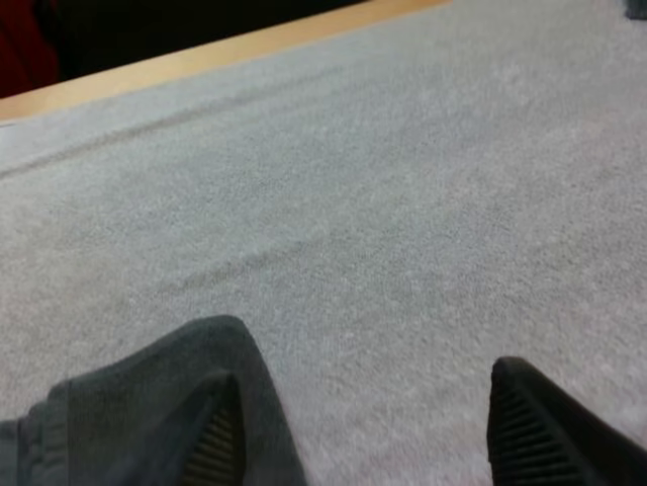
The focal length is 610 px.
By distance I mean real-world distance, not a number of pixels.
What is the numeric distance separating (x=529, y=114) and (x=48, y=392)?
34.4cm

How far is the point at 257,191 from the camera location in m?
0.406

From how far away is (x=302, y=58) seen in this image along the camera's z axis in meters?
0.493

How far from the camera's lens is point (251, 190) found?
0.408m

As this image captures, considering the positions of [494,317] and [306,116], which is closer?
[494,317]

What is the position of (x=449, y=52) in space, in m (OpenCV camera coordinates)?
(0.089, -0.158, 0.484)

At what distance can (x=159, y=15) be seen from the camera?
87.2 cm

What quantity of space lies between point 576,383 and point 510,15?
339 mm

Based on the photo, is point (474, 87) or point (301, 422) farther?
point (474, 87)

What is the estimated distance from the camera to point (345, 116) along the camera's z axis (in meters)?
0.446

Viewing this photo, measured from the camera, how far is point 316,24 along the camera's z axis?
525mm

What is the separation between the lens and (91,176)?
430mm

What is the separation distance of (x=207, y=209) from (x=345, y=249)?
3.92 inches

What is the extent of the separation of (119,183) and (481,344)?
264 mm

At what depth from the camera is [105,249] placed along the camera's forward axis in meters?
0.388

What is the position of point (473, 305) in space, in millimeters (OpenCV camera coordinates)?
(74, 27, 331)

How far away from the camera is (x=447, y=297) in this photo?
0.338 meters

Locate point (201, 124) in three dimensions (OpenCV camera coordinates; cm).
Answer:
(-9.8, -9.5, 45.3)

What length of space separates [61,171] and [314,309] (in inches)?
8.75

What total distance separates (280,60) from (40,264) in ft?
0.785

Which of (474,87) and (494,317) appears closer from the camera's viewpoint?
(494,317)
